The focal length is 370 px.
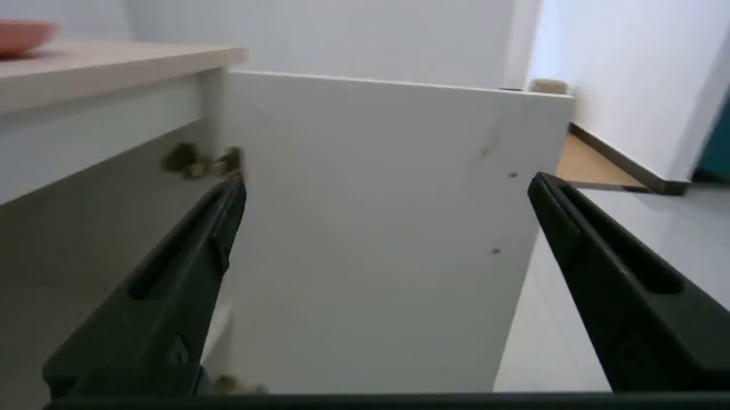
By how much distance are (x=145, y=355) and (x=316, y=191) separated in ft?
1.430

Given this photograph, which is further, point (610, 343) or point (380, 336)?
point (380, 336)

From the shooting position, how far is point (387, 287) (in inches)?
21.52

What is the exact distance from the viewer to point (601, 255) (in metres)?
0.089

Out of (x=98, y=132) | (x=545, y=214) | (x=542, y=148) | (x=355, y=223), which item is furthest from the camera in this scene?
(x=355, y=223)

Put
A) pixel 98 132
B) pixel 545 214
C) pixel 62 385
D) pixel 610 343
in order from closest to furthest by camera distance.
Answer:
1. pixel 62 385
2. pixel 610 343
3. pixel 545 214
4. pixel 98 132

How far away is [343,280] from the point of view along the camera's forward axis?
555 millimetres

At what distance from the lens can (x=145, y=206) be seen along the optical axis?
506 millimetres

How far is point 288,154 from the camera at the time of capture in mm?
476

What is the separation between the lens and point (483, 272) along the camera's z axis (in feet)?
1.616

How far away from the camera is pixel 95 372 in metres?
0.062

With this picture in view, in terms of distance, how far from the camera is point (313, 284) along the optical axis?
559mm

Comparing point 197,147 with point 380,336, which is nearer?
point 197,147

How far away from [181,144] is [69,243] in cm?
26.7

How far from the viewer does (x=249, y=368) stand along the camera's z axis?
622 millimetres

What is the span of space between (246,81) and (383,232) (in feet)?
0.837

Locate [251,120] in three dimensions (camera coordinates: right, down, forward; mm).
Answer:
(-140, -107, 458)

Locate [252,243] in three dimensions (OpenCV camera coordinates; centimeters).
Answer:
(-15.9, 5.1, 52.7)

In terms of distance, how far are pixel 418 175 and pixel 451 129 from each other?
69 mm

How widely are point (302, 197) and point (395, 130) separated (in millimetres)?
155

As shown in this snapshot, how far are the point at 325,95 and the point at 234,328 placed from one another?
391 millimetres

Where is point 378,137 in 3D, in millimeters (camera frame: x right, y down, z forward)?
(15, -84, 448)

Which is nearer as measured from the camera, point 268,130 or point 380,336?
point 268,130
